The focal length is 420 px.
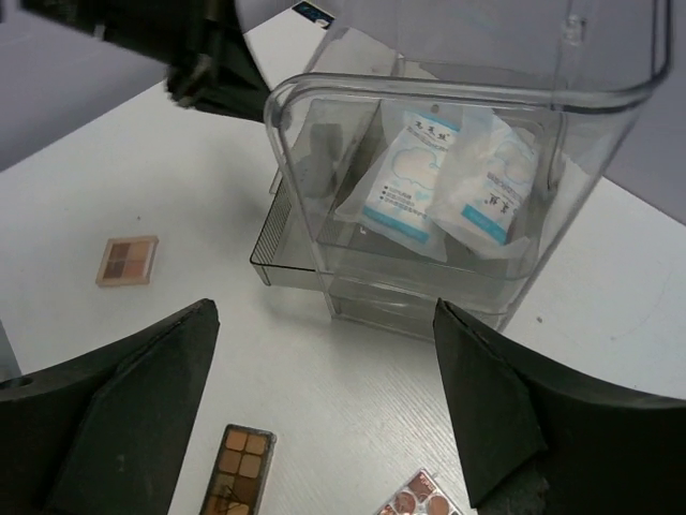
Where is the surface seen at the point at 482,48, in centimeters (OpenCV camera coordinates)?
(13.9, -21.4, 41.5)

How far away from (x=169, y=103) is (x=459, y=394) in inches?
29.01

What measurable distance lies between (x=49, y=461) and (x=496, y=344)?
3.63 inches

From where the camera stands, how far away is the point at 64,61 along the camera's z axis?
2.160 feet

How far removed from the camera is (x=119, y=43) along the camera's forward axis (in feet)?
1.032

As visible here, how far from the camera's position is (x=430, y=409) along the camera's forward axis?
41.8cm

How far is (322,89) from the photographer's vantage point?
20.4 centimetres

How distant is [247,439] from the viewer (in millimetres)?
418

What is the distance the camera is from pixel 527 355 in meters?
0.095

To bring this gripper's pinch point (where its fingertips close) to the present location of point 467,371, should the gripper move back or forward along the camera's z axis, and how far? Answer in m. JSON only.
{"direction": "back", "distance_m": 0.034}

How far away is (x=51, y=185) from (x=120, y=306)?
0.897ft

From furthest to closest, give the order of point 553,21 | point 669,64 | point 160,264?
point 160,264, point 553,21, point 669,64

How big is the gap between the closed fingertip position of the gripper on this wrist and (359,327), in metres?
0.326

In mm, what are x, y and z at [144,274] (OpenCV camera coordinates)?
(-253, 13, 530)

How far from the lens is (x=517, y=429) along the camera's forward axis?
82 mm

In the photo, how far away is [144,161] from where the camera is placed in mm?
641

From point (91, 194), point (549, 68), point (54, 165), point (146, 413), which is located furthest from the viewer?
point (54, 165)

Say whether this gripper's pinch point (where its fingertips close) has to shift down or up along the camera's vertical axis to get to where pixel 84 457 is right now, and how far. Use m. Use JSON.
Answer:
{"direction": "down", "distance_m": 0.018}

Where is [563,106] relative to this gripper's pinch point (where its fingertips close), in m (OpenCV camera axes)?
(0.097, -0.082, 0.023)

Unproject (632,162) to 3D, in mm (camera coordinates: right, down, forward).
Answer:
(345, -121, 495)

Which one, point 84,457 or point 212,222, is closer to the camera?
point 84,457

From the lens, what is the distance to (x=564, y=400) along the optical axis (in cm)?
6.6

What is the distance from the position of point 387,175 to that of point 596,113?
209 mm

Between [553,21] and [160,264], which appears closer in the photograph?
[553,21]

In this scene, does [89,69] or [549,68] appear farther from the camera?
[89,69]

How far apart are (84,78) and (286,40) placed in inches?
13.75

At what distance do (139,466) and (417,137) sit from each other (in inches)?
13.59
